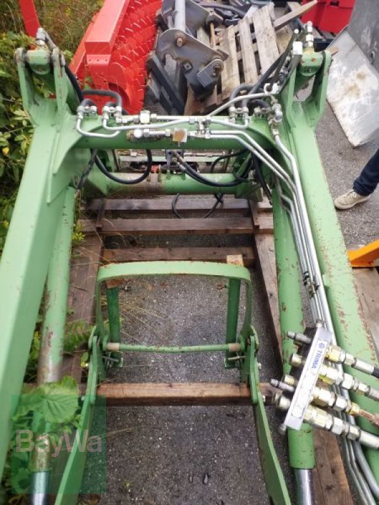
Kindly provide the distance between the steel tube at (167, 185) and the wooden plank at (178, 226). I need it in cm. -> approx. 26.2 centimeters
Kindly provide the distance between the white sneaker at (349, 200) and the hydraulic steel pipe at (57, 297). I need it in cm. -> approx. 190.9 centimeters
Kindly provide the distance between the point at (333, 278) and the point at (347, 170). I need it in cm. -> approx. 200.4 centimeters
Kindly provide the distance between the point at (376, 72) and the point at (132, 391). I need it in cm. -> approx. 288.9 centimeters
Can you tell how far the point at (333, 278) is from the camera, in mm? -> approx. 1558 millimeters
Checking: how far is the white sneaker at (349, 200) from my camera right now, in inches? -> approx. 118.7 inches
